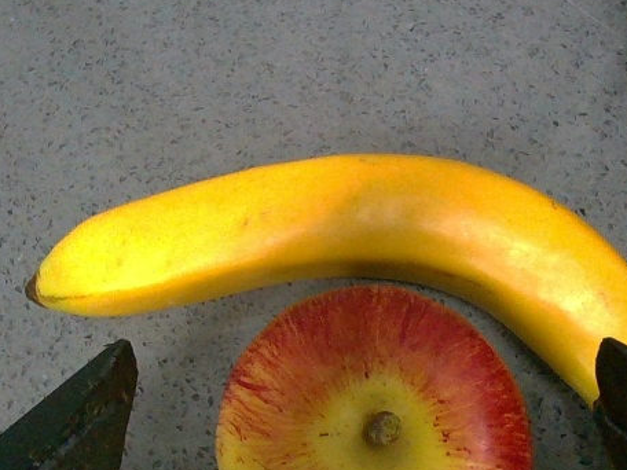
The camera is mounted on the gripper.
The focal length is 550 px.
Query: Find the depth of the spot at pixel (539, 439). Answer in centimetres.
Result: 15.9 cm
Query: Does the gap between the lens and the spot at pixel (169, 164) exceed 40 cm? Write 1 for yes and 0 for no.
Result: 0
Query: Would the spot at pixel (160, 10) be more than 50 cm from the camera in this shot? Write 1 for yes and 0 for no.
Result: 0
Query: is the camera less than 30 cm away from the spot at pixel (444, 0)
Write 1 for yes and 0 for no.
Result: 1
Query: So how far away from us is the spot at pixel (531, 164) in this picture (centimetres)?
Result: 19.6 cm
